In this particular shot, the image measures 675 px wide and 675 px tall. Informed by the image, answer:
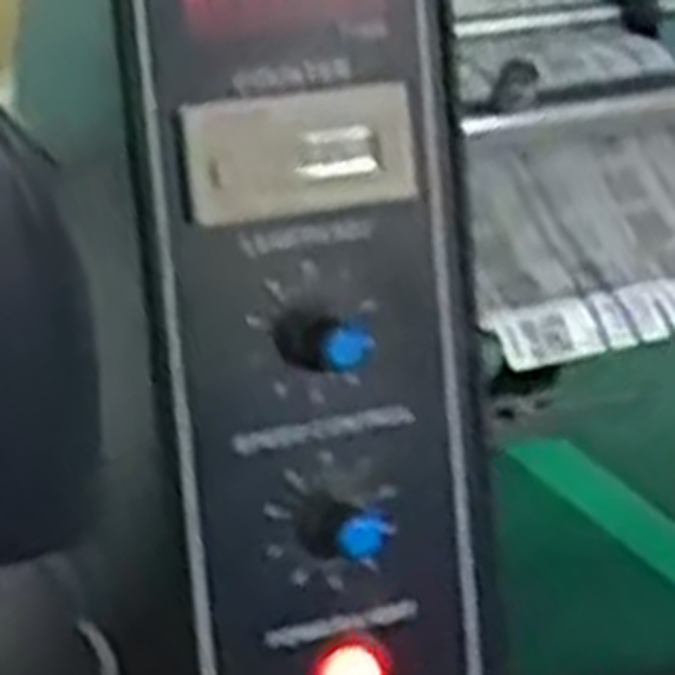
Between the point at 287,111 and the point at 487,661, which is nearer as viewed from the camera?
the point at 287,111

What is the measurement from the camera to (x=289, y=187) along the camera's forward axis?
0.346 m

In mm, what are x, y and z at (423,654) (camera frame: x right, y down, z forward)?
(19, 69, 381)

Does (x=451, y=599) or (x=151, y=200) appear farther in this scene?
(x=451, y=599)

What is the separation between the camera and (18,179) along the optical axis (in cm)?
24.0

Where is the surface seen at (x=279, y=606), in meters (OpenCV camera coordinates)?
(-0.012, 0.056, 0.367)

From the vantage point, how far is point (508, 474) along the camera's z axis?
21.63 inches

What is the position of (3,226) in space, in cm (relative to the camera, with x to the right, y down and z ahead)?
(-4.6, -1.5, 23.8)

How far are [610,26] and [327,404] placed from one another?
15.2cm

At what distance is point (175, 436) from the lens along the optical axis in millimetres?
353

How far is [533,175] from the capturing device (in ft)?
1.345

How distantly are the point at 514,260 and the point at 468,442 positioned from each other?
0.047 metres

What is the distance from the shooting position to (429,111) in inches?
14.05

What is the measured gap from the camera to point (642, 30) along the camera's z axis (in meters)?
0.452

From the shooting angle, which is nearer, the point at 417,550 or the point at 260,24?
the point at 260,24

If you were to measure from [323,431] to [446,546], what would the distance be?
0.039 metres

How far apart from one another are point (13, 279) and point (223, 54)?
0.112 meters

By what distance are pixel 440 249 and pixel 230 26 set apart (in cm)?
6.6

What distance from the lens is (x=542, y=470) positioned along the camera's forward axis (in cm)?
55.4

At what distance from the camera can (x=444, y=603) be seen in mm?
379

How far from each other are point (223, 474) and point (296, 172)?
0.210ft
